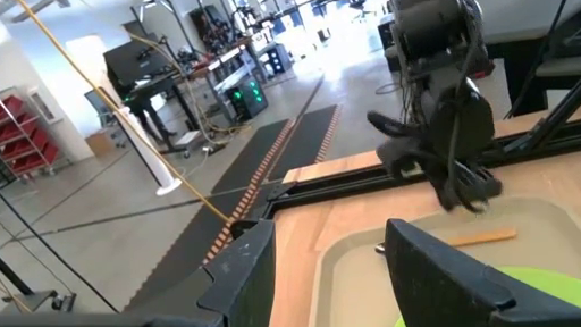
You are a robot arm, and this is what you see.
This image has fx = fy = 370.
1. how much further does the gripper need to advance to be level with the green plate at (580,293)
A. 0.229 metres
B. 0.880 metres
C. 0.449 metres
A
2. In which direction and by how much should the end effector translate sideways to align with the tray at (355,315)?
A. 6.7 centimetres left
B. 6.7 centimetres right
B
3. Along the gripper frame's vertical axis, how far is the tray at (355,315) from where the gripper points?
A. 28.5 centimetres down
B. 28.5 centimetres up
A
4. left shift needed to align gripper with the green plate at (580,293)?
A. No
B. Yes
A
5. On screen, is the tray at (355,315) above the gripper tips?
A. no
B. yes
A
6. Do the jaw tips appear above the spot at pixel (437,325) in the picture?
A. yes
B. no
A
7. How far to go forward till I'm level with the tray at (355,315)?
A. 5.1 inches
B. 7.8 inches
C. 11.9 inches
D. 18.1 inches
C
